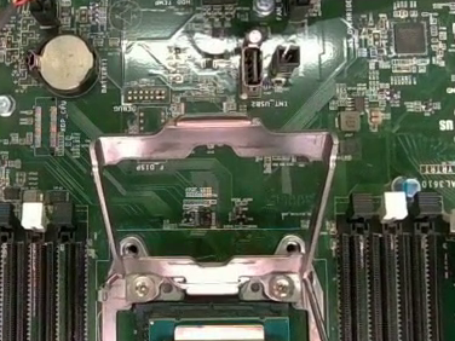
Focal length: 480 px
**Looking at a transparency of this image from the side where it reads correctly, is the circuit board @ (442, 90) to the right or left?**
right

**With pixel x increasing to the right, is the image centre's x minus the chip @ (409, 35)'s x-coordinate positive or negative?**
negative

